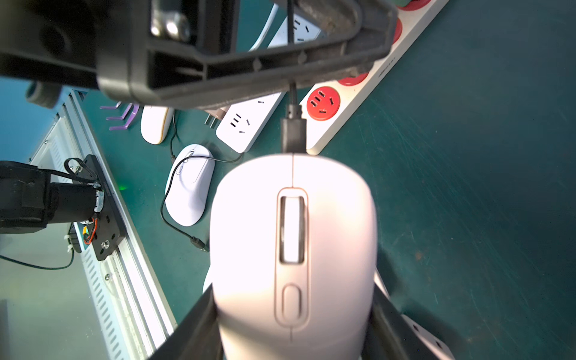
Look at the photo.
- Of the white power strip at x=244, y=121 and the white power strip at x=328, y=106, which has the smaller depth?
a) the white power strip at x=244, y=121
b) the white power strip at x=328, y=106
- b
